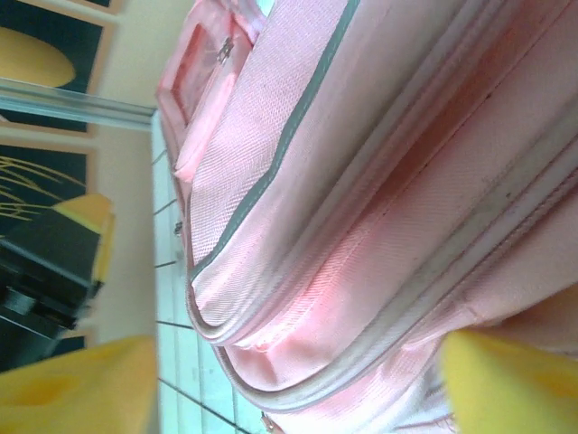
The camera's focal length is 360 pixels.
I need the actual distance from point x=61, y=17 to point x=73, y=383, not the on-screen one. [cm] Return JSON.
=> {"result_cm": 59.8}
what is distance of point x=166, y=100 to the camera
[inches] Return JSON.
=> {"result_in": 13.2}
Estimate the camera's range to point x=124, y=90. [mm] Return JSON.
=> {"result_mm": 685}
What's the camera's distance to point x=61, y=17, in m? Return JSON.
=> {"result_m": 0.494}
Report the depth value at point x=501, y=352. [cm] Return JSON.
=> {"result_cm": 7.5}
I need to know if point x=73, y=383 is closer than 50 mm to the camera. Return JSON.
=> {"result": false}
